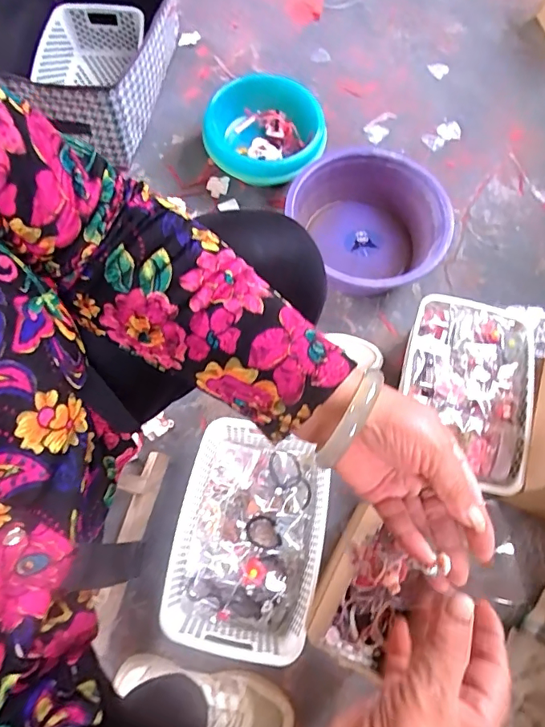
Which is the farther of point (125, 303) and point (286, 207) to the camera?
point (286, 207)

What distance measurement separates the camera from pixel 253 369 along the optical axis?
310 millimetres

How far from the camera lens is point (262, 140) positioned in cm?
98.4

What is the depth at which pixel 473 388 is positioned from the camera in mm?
743

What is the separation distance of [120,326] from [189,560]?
1.605ft

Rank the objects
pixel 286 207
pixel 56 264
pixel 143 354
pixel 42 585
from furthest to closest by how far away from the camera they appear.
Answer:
pixel 286 207, pixel 143 354, pixel 56 264, pixel 42 585

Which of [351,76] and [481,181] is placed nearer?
[481,181]

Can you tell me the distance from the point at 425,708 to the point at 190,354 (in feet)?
0.763

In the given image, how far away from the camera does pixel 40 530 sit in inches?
9.84

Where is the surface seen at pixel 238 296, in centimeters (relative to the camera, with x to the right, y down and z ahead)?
(-2.3, -4.5, 31.6)

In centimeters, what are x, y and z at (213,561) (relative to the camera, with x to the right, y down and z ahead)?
(-8.5, 28.6, 69.6)

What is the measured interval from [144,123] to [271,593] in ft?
3.039

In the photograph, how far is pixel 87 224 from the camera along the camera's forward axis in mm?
295

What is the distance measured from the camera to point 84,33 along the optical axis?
1097 mm

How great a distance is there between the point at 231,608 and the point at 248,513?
0.131 meters

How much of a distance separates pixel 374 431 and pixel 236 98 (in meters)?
0.953

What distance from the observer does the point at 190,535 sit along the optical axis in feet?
2.364

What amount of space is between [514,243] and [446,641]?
35.44 inches

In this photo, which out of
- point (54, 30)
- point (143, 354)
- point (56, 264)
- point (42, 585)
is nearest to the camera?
point (42, 585)

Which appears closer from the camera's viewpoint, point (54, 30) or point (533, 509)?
point (533, 509)

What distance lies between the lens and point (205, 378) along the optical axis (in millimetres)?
331

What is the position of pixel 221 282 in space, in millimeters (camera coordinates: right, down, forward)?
(-35, -55, 319)

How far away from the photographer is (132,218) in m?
0.312
